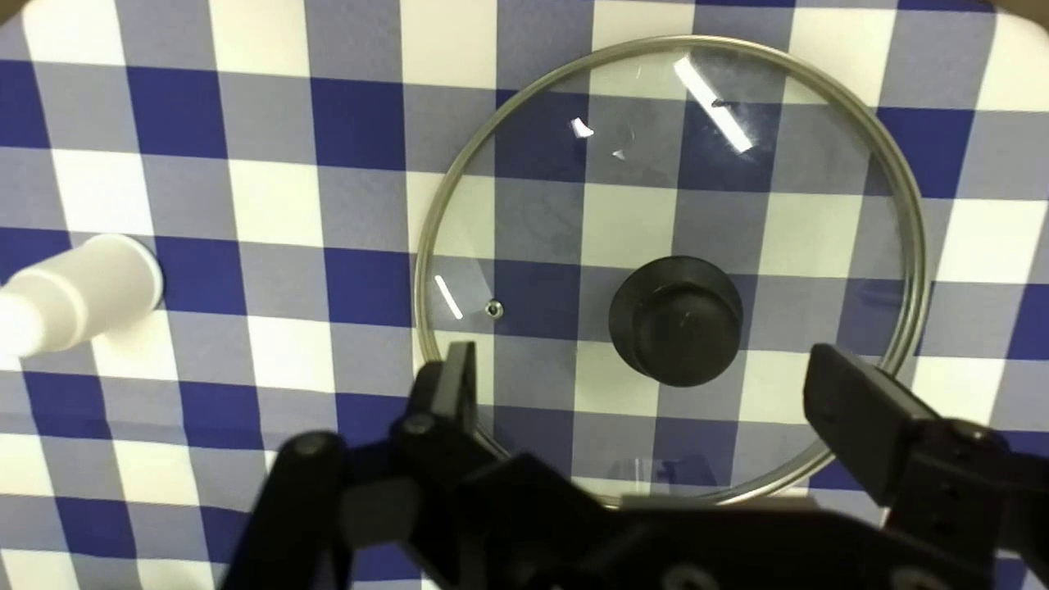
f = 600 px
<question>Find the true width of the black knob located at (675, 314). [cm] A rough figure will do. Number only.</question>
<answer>6</answer>
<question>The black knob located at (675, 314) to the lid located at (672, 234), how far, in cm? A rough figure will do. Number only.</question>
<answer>6</answer>
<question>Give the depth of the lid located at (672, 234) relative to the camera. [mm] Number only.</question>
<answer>301</answer>
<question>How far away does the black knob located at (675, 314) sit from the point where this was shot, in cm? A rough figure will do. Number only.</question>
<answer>25</answer>
